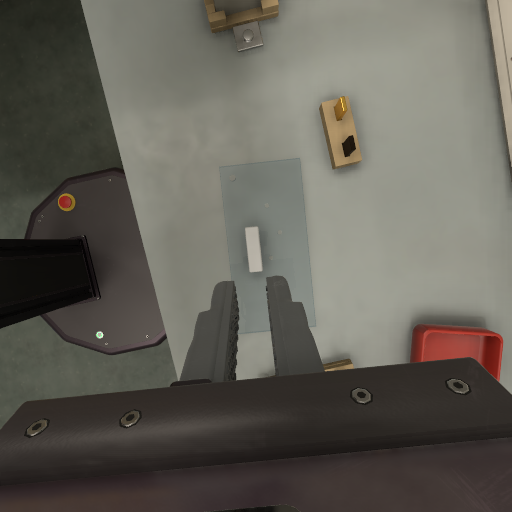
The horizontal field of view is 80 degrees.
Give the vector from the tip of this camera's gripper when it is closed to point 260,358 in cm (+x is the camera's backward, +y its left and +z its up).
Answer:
(-12.7, -0.6, -7.7)

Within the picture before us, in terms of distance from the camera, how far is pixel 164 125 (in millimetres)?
280

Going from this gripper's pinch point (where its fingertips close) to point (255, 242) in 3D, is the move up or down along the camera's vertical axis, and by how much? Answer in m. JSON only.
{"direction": "up", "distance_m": 0.033}

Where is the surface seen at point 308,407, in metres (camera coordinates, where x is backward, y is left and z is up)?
(-0.064, -0.011, -0.032)

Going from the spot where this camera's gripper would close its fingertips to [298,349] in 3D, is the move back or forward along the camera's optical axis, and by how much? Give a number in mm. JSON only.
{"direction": "back", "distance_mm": 62}

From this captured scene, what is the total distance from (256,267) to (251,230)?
0.107 ft

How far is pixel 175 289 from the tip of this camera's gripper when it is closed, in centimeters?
14.6

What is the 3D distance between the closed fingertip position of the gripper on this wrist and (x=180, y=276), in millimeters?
142

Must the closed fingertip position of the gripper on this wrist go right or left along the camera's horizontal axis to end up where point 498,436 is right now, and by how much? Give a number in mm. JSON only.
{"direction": "right", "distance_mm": 47}

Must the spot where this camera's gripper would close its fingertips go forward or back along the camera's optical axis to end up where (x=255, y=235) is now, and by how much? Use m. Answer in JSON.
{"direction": "forward", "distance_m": 0.103}

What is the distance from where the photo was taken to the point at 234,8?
0.262m

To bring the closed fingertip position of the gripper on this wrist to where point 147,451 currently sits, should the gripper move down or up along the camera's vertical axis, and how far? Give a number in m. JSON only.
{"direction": "down", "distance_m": 0.017}

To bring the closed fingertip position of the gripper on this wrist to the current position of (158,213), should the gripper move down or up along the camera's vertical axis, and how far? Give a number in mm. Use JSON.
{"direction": "up", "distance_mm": 61}

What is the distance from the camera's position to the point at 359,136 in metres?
0.278

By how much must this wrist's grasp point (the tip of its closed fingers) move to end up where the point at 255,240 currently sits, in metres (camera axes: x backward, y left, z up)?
(-0.103, -0.002, 0.034)

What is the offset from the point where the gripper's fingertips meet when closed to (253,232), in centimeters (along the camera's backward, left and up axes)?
(-10.3, 0.0, 4.1)

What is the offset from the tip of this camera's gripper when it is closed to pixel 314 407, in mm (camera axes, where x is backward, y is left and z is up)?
(98, -14, -11)

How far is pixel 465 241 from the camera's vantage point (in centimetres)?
28.1
